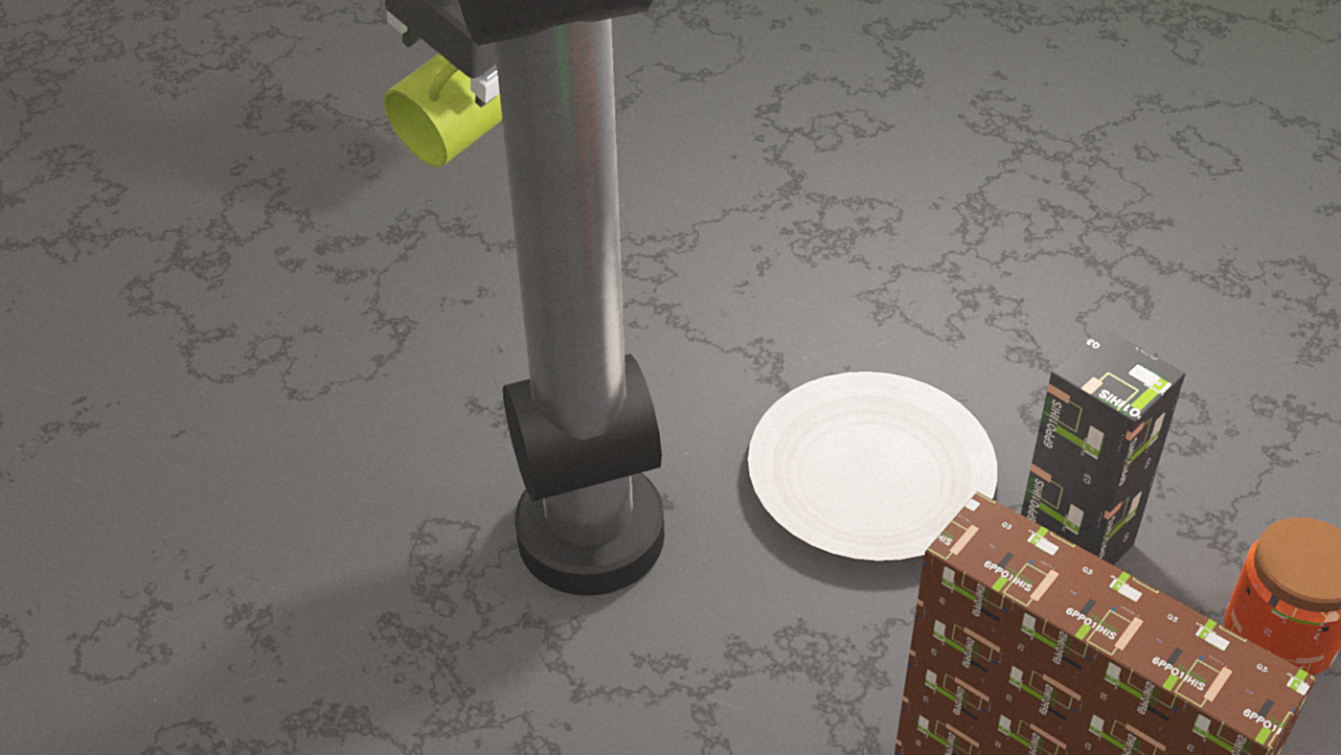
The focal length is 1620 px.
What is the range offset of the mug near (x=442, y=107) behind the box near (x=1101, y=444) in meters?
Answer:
0.29 m
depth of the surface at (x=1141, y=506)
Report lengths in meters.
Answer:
1.22 m
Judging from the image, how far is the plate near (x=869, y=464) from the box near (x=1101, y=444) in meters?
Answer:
0.24 m
